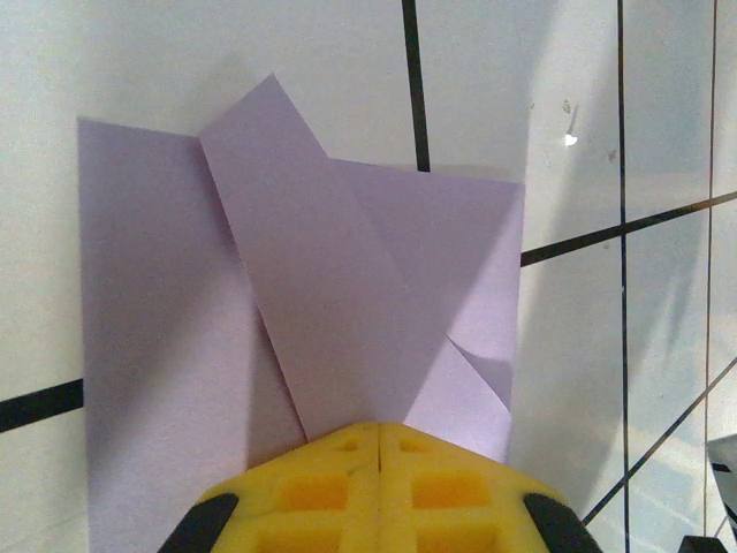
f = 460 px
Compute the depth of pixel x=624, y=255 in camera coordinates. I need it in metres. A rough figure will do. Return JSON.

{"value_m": 0.17}

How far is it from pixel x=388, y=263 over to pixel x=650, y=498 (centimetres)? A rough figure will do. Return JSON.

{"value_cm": 19}

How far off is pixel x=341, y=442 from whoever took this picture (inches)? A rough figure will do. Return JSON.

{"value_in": 3}

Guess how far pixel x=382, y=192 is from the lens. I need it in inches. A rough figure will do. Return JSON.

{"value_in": 4}

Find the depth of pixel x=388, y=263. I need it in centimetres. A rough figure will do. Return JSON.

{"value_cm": 9}

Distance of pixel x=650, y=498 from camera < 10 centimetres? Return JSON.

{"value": false}

